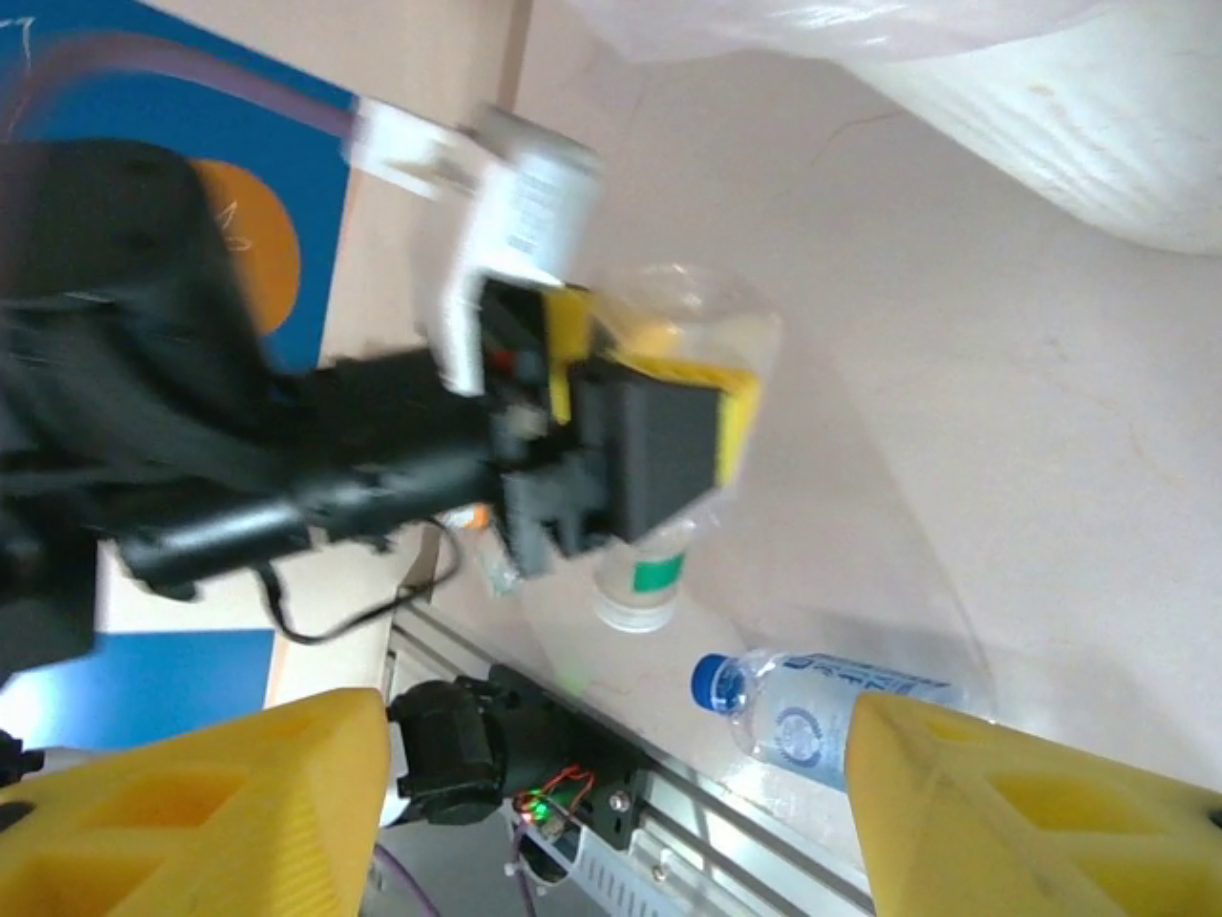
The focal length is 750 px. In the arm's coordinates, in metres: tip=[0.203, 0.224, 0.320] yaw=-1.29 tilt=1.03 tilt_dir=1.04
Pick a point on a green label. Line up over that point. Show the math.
Green label: at (655, 574)
Spot straight below the gripper: (1206, 655)
Offset right in the image ~ -0.152 m
Offset up in the image ~ 0.031 m
Image right, in the arm's axes = (cos(yaw), sin(yaw)) = (cos(-1.29), sin(-1.29)) = (0.277, -0.961)
Image up, in the arm's axes = (-sin(yaw), cos(yaw)) = (0.961, 0.277)
Move = offset right * image right + offset up * image up = -0.152 * (0.277, -0.961) + 0.031 * (0.961, 0.277) = (-0.012, 0.155) m
Target = tip + move = (0.203, 0.224) + (-0.012, 0.155) = (0.191, 0.379) m
Length of the move = sqrt((-0.012)**2 + 0.155**2) = 0.155 m
Lined up before moving (within 0.02 m)? 0.155 >= 0.02, so no
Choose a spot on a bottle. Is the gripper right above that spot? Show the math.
Bottle: at (787, 705)
Spot straight below the gripper: (1206, 655)
Offset right in the image ~ -0.159 m
Offset up in the image ~ -0.029 m
Image right, in the arm's axes = (cos(yaw), sin(yaw)) = (cos(-1.29), sin(-1.29)) = (0.277, -0.961)
Image up, in the arm's axes = (-sin(yaw), cos(yaw)) = (0.961, 0.277)
Move = offset right * image right + offset up * image up = -0.159 * (0.277, -0.961) + (-0.029) * (0.961, 0.277) = (-0.072, 0.145) m
Target = tip + move = (0.203, 0.224) + (-0.072, 0.145) = (0.131, 0.369) m
Length of the move = sqrt((-0.072)**2 + 0.145**2) = 0.162 m
Lined up (within 0.02 m)? 0.162 >= 0.02, so no
